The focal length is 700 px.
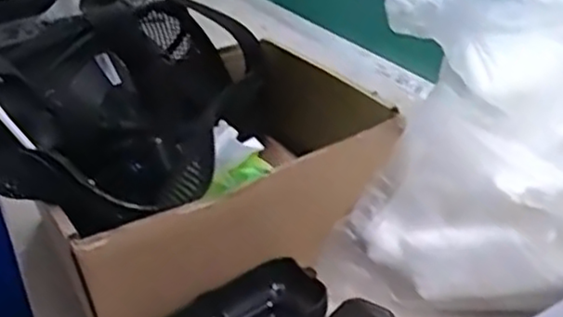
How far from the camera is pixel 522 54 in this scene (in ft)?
1.198

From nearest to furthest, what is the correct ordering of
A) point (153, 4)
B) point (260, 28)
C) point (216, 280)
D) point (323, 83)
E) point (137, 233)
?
point (137, 233), point (216, 280), point (153, 4), point (323, 83), point (260, 28)

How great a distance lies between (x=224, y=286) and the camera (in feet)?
1.320

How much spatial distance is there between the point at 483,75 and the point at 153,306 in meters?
0.220

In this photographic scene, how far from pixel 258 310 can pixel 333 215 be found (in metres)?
0.071

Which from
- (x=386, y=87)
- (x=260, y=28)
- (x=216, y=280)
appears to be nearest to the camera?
(x=216, y=280)

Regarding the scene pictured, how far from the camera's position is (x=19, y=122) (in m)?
0.405

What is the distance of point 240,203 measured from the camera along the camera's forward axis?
386 millimetres

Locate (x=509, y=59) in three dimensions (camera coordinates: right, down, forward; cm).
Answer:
(12.1, -5.3, 36.8)

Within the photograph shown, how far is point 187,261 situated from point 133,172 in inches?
2.82

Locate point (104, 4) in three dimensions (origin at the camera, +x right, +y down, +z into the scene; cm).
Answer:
(-12.2, -10.7, 49.2)

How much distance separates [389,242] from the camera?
39.7 centimetres

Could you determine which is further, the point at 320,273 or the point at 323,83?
the point at 323,83

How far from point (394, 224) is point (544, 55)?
0.123 metres

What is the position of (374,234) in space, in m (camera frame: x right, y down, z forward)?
(0.054, 0.044, 0.402)

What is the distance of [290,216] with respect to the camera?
40.6cm

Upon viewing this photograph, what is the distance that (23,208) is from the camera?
0.522 metres

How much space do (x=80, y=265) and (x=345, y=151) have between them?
0.515 feet

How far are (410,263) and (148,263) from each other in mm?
141

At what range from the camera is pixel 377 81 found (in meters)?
0.672

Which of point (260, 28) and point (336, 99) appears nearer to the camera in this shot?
point (336, 99)

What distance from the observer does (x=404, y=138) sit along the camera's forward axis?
16.16 inches

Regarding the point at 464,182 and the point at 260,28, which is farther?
the point at 260,28
